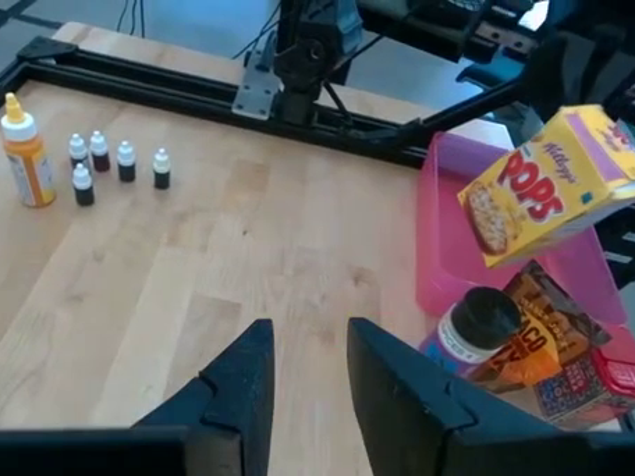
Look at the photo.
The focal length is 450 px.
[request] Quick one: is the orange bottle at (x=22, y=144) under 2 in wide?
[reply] Yes
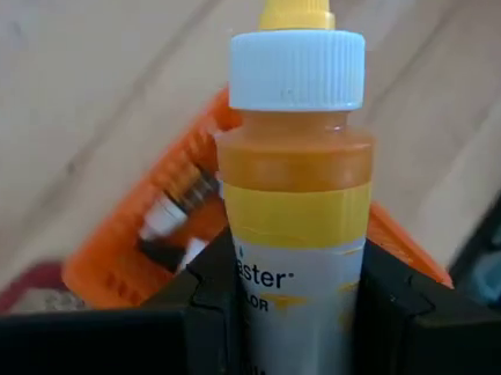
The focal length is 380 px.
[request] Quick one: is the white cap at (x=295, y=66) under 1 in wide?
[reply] Yes
